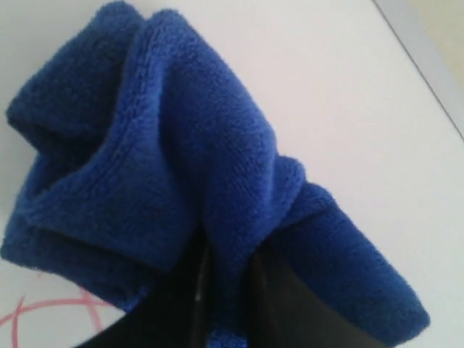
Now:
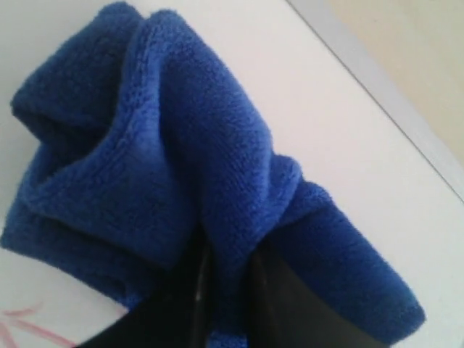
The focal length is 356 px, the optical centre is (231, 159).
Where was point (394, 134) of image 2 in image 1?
[455, 135]
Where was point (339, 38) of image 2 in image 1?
[413, 34]
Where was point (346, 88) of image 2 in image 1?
[414, 84]
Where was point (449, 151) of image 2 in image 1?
out of view
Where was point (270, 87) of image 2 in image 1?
[341, 77]
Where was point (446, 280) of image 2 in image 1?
out of view
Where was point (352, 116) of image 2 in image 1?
[417, 113]
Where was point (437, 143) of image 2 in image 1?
out of view
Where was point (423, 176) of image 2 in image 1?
out of view
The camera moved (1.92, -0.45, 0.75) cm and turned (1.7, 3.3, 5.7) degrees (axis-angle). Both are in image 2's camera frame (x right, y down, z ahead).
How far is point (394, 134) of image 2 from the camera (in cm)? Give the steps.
Same point in image 1: (455, 135)
Lens distortion: small
With the camera's turn undone = (455, 135) rotated by (-1.7, -3.3, -5.7) degrees = (424, 126)
Parallax in x = 424 - 394 = 30 px
Pixels from centre = 424 - 231 = 193 px
Depth = (focal length × move right - pixels from centre × move ahead) / parallax = (356 × 1.92 - 193 × 0.75) / 30 = (683.52 - 144.75) / 30 = 538.77 / 30 = 18.0 cm
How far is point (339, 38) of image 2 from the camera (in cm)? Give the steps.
Same point in image 1: (413, 34)
Lens distortion: small
With the camera's turn undone = (413, 34) rotated by (-1.7, -3.3, -5.7) degrees = (374, 33)
Parallax in x = 374 - 339 = 35 px
Pixels from centre = 374 - 231 = 143 px
Depth = (focal length × move right - pixels from centre × move ahead) / parallax = (356 × 1.92 - 143 × 0.75) / 35 = (683.52 - 107.25) / 35 = 576.27 / 35 = 16.5 cm
